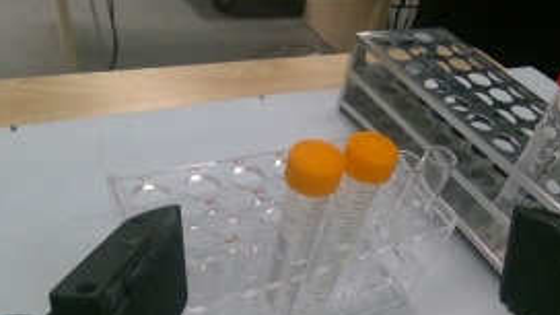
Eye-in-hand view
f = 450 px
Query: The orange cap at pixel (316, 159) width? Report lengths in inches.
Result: 0.8 in.
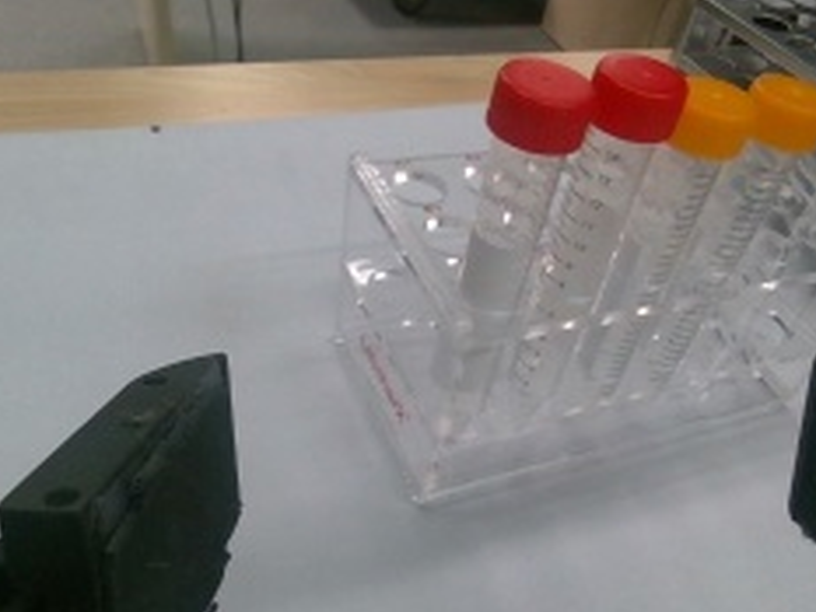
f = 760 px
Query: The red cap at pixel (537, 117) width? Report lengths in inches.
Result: 0.8 in.
